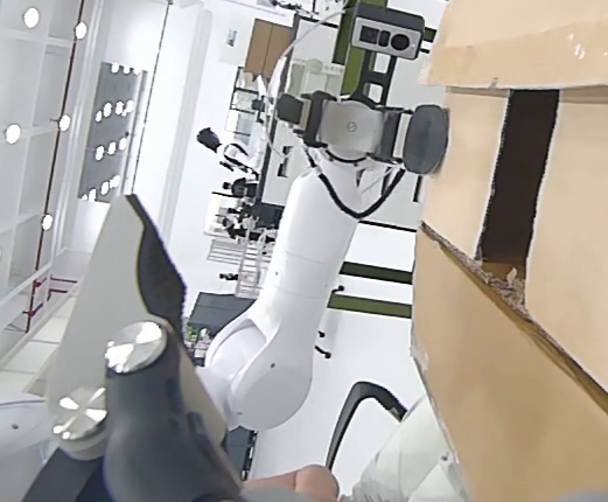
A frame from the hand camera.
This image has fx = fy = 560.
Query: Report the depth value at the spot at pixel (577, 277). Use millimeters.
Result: 234 millimetres from the camera.
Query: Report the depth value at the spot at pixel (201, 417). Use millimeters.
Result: 84 millimetres from the camera.
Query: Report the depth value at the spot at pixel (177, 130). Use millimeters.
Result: 6962 millimetres from the camera.
